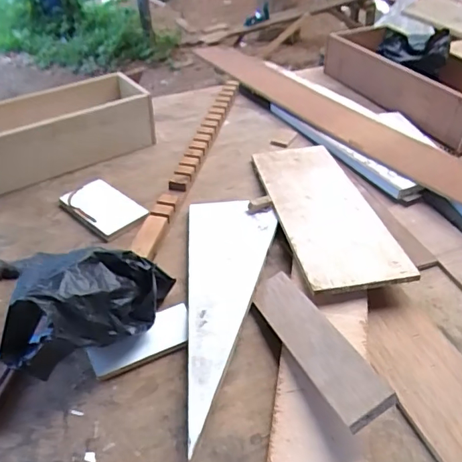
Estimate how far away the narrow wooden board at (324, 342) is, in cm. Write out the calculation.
Endpoints: (266, 279), (376, 416)
Real size: about 23.4 cm
Size in pixels = sqrt((376 - 266)^2 + (416 - 279)^2) = 176 px
Focal length: about 480 px
Depth = focal length * real size / size in pixels = 480 * 23.4 / 176 = 63.8 cm
